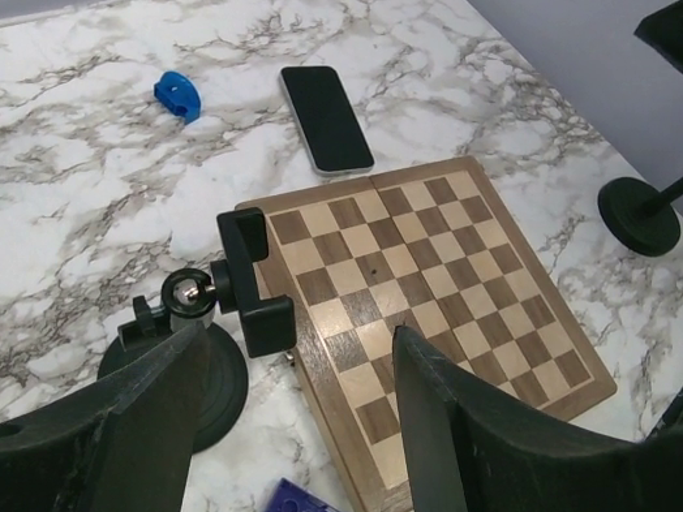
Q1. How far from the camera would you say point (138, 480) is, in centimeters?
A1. 9.0 cm

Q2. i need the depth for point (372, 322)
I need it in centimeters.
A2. 44.3 cm

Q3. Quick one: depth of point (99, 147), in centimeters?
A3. 46.8 cm

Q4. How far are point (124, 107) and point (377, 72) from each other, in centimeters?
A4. 30.7 cm

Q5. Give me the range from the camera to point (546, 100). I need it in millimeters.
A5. 731 mm

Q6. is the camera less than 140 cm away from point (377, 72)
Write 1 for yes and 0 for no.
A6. 1

